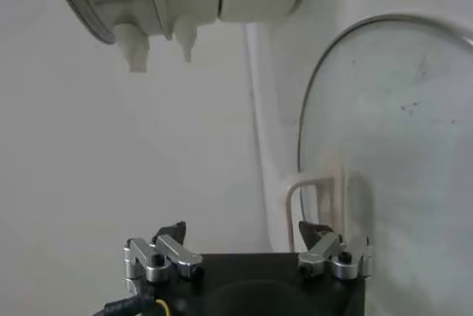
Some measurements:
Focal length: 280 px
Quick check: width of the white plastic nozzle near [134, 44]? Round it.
0.03 metres.
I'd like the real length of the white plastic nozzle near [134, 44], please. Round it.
0.05 metres.
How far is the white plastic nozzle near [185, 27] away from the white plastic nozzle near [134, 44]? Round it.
0.06 metres.
